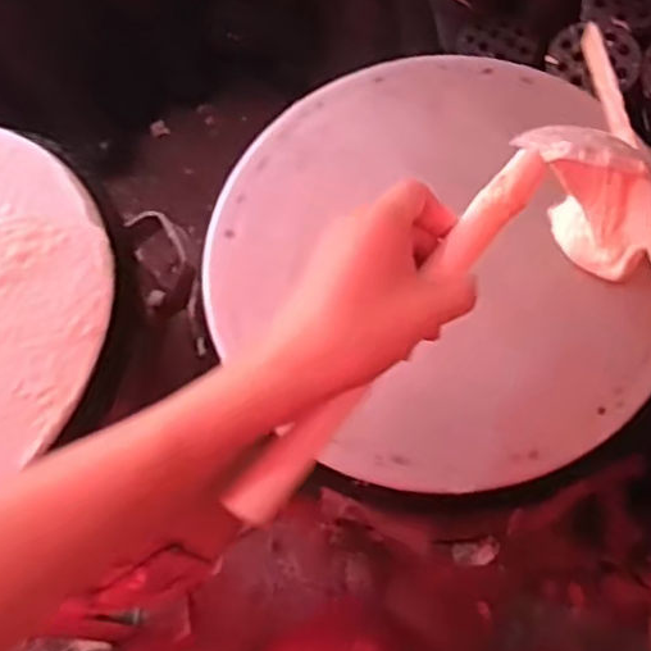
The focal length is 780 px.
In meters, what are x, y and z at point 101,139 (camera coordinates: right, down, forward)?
(-0.398, -0.358, 1.569)

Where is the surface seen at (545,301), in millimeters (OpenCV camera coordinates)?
(172, -18, 582)

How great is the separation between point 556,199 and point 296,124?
0.760 ft

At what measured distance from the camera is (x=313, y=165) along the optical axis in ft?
2.13

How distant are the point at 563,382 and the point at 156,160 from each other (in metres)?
1.26

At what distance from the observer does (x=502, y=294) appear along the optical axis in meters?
0.59

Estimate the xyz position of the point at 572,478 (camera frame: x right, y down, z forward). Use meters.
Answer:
(0.338, 0.207, 1.033)

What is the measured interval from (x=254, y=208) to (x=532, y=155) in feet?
0.93

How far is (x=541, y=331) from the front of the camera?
0.58 meters

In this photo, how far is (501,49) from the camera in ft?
2.96

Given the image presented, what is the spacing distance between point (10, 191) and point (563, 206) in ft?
1.48

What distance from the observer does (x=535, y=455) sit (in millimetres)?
535

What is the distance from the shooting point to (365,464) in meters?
0.56

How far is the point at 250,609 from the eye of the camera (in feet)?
4.46

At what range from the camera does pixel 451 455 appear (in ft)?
1.81

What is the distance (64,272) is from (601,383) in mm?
423

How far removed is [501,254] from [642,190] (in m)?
0.15

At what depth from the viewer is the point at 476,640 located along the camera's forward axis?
4.290ft
